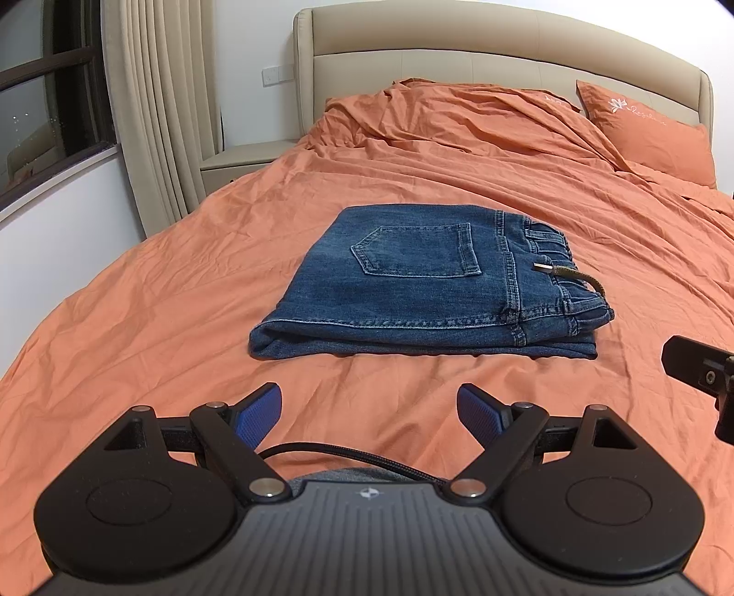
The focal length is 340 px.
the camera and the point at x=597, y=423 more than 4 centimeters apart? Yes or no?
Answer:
Yes
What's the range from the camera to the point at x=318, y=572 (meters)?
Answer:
0.039 meters
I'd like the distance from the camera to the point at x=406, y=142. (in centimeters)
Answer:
84.7 centimeters
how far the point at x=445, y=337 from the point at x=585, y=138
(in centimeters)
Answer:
94.9 centimeters
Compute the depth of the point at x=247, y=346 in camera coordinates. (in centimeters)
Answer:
31.7 centimeters
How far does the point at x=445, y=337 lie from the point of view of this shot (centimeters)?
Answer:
30.0 centimeters
